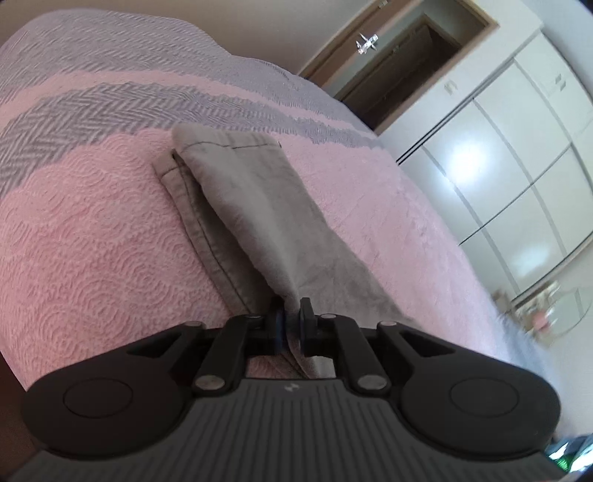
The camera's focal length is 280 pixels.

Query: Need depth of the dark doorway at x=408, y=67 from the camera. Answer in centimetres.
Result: 244.5 centimetres
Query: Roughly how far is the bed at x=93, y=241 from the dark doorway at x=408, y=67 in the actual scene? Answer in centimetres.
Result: 333.5 centimetres
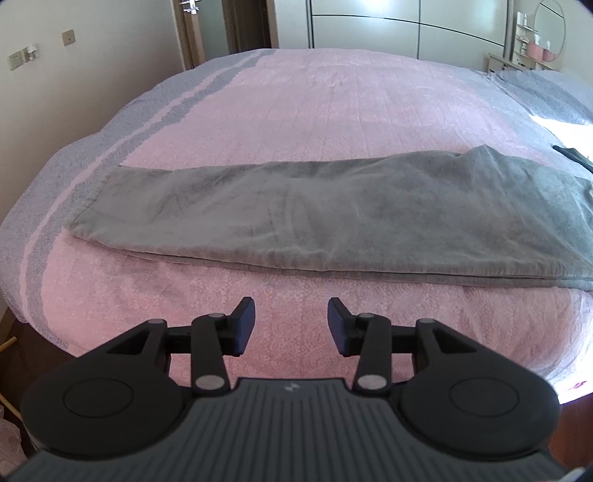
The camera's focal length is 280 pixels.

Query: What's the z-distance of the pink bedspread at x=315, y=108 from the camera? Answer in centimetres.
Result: 55.7 centimetres
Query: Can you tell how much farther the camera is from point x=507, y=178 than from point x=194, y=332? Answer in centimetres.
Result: 21.9 centimetres
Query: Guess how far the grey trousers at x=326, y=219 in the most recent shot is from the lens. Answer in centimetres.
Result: 27.4 centimetres
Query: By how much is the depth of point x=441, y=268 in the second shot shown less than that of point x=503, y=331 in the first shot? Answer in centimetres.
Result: 84.3 centimetres
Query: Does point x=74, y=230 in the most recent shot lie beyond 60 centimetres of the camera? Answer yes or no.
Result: no
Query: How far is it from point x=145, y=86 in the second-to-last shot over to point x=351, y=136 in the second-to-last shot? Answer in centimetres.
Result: 68.7 centimetres
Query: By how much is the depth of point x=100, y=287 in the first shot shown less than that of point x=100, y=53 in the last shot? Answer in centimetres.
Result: 102.5 centimetres
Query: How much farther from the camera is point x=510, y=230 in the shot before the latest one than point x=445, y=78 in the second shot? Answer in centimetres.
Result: 105.5 centimetres
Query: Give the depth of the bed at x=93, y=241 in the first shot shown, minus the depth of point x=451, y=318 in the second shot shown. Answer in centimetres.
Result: -9.0 centimetres
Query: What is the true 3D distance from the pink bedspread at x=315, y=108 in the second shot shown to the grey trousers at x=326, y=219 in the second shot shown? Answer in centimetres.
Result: 39.1 centimetres
